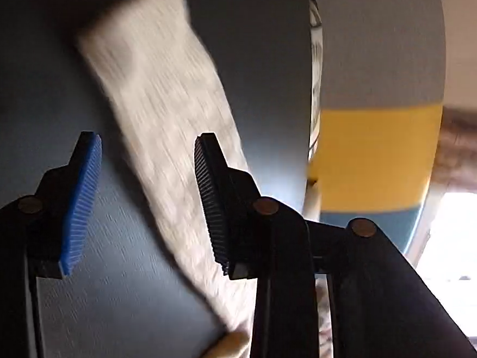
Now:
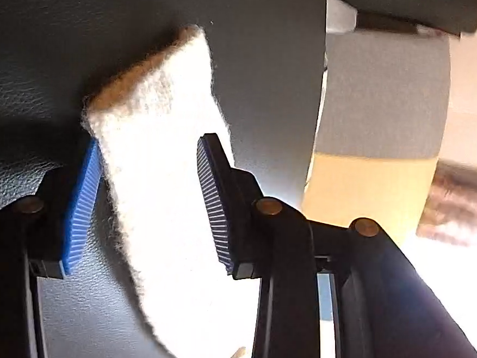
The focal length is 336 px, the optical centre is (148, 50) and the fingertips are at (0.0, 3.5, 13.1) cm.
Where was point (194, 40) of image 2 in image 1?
out of view
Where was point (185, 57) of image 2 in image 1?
out of view
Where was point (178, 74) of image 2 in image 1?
[159, 20]
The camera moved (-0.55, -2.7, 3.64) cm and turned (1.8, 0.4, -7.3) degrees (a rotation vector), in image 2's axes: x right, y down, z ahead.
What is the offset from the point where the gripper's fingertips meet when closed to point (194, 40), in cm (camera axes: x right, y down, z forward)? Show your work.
In image 1: out of view, so can't triangulate
Depth by eye ~ 18.3 cm
Right of the camera = (x - centre x) * depth / focal length = (194 - 148) * 18.3 / 336 = 2.5 cm
Down from the camera = (y - centre y) * depth / focal length = (40 - 50) * 18.3 / 336 = -0.5 cm
From the fingertips = (right, down, depth) - fingertips = (2.5, -0.5, 18.3) - (0.0, 3.5, 13.1) = (2.5, -4.0, 5.2) cm
Would closing now pinch that exact spot? no
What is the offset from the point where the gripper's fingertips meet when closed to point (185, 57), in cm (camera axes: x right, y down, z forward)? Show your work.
In image 1: out of view, so can't triangulate
Depth by eye ~ 17.5 cm
Right of the camera = (x - centre x) * depth / focal length = (185 - 148) * 17.5 / 336 = 1.9 cm
Down from the camera = (y - centre y) * depth / focal length = (57 - 50) * 17.5 / 336 = 0.4 cm
From the fingertips = (right, down, depth) - fingertips = (1.9, 0.4, 17.5) - (0.0, 3.5, 13.1) = (1.9, -3.1, 4.4) cm
Would closing now pinch that exact spot? no
